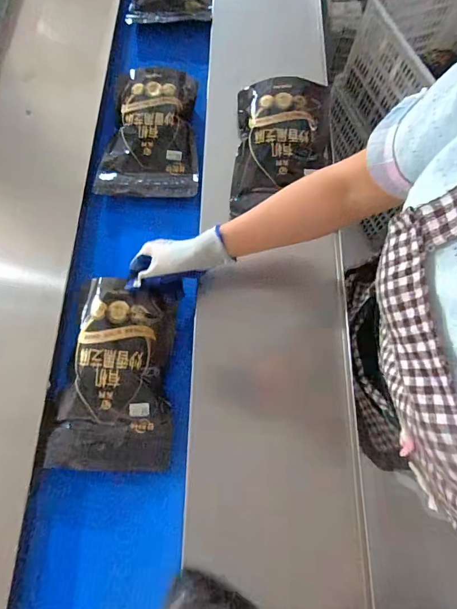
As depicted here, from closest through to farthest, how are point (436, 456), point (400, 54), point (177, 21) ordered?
point (436, 456) < point (177, 21) < point (400, 54)

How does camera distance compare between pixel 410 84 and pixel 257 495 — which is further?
pixel 410 84

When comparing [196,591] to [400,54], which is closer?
[196,591]

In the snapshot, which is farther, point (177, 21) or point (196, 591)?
point (177, 21)

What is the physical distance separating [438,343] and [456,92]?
0.173 metres

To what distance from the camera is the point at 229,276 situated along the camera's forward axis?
65.7cm

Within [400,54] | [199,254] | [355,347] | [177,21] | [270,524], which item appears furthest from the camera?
[400,54]

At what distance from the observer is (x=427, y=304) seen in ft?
0.825

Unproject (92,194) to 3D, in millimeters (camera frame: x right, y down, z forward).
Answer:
(-234, -194, 621)

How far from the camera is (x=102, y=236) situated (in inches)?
24.08

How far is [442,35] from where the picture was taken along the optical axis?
3.507 feet

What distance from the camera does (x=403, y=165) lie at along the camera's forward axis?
31.9cm

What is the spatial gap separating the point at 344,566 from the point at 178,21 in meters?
1.081

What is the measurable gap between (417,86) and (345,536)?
3.525 feet

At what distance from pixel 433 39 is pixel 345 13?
379mm

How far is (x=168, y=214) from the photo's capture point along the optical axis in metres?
0.602

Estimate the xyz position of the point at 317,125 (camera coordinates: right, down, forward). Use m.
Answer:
(0.145, -0.297, 0.583)

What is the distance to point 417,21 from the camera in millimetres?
1006

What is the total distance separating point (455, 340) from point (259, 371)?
0.695m

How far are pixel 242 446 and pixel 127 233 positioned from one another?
541 millimetres

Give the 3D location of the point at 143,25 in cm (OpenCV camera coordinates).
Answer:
(-17.4, -57.2, 69.0)

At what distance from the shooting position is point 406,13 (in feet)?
3.202

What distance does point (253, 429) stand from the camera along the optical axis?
90.0 cm
